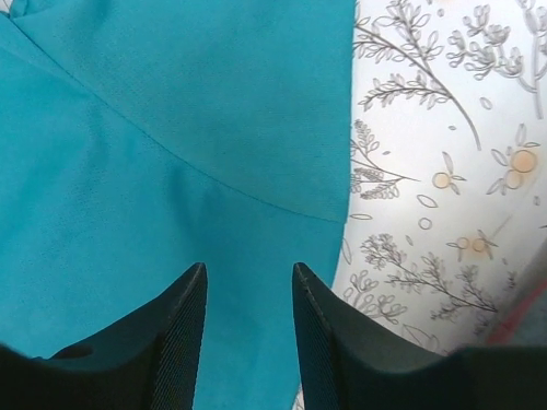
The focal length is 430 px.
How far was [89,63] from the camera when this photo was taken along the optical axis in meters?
0.189

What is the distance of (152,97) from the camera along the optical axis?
0.638 ft

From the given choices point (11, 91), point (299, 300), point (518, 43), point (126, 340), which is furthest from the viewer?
point (518, 43)

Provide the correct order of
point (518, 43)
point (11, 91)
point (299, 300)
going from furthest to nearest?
point (518, 43), point (11, 91), point (299, 300)

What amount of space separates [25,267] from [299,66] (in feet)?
0.532

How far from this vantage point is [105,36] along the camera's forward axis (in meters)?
0.188

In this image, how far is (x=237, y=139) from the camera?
0.661ft

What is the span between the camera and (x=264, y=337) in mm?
217

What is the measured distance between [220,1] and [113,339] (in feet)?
0.529

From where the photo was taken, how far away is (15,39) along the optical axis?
0.184m

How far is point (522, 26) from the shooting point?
0.682 feet

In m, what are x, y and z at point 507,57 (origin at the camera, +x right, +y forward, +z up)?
(0.110, 0.209, 0.070)

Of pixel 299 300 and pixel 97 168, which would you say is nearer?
pixel 299 300

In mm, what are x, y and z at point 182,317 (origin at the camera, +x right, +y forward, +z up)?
(-21, 98, -26)

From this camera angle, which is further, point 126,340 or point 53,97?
point 53,97

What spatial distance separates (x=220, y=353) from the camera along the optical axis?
21.6 centimetres

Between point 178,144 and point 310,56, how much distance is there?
73 millimetres

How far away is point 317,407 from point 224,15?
16.7cm

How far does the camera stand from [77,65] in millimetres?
189

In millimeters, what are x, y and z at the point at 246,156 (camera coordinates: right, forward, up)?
(-13, 203, 23)

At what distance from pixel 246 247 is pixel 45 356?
11.7 cm

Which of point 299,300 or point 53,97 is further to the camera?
point 53,97
